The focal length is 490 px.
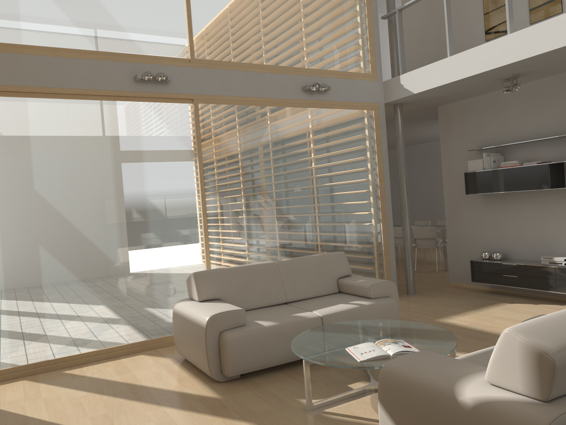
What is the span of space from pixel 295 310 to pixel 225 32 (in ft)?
10.7

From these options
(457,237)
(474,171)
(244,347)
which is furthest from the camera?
(457,237)

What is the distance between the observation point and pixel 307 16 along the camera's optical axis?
6203mm

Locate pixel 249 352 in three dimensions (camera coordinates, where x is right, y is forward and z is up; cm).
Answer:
(-27, 396, -113)

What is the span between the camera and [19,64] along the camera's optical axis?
4586mm

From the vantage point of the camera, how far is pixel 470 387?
2119 mm

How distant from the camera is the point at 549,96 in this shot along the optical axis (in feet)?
19.3

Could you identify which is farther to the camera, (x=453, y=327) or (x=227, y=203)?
(x=227, y=203)

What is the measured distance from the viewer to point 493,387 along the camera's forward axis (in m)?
2.08

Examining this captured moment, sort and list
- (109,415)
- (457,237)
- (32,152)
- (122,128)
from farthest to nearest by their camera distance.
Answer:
(457,237) > (122,128) > (32,152) > (109,415)

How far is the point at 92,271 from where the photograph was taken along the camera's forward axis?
4887mm

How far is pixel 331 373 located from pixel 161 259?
2239mm

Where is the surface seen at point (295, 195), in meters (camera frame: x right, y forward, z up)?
(0.16, 6.06, 0.21)

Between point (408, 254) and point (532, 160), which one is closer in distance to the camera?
point (532, 160)

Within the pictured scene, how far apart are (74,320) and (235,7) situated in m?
3.86

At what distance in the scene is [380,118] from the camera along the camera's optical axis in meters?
6.76

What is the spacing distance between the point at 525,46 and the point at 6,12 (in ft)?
16.6

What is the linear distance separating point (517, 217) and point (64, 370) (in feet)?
18.4

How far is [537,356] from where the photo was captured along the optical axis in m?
1.90

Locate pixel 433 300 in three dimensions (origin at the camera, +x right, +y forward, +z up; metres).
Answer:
(1.98, 6.45, -1.16)

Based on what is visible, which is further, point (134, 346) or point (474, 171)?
point (474, 171)

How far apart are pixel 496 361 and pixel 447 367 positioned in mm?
340

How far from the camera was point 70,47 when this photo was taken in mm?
4835
